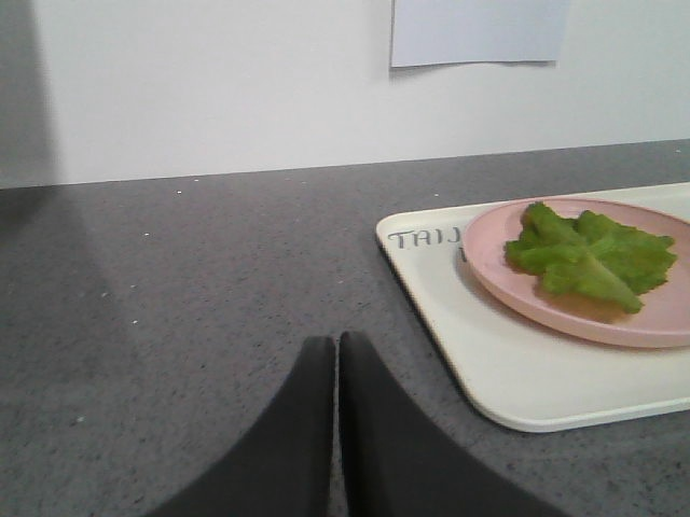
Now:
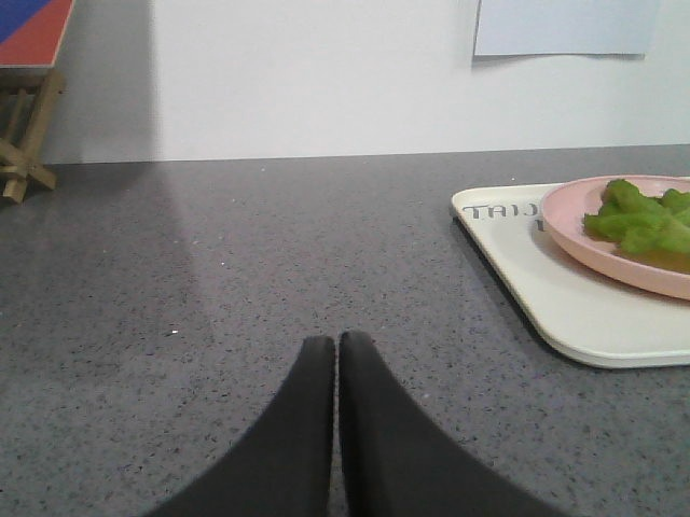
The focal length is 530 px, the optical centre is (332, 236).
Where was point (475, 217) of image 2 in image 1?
[401, 246]
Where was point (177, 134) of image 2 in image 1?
[80, 154]
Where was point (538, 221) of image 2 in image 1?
[461, 249]
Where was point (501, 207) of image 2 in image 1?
[426, 233]
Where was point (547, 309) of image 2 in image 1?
[473, 362]
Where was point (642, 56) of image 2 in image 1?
[553, 63]
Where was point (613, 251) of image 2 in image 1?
[535, 287]
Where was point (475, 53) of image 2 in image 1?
[392, 64]
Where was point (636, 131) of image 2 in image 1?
[550, 136]
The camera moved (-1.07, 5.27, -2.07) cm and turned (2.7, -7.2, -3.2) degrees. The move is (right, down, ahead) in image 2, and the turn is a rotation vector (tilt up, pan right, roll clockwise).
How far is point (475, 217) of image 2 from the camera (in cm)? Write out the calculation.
Same point in image 1: (401, 246)
Lens distortion: small
With the camera's turn undone = (401, 246) rotated by (-2.7, 7.2, 3.2) degrees = (469, 277)
Parallax in y = 277 - 217 = 60 px
Pixels from centre = 277 - 236 = 41 px
Depth = (focal length * move down - pixels from centre * move ahead) / parallax = (530 * 5.27 - 41 * (-2.07)) / 60 = (2793.1 - (-84.87)) / 60 = 2877.97 / 60 = 48.0 cm
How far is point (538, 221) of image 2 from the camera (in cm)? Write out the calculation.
Same point in image 1: (461, 249)
Lens distortion: small
With the camera's turn undone = (461, 249) rotated by (-2.7, 7.2, 3.2) degrees = (533, 284)
Parallax in y = 284 - 221 = 63 px
Pixels from centre = 284 - 236 = 48 px
Depth = (focal length * move down - pixels from centre * move ahead) / parallax = (530 * 5.27 - 48 * (-2.07)) / 63 = (2793.1 - (-99.36)) / 63 = 2892.46 / 63 = 45.9 cm
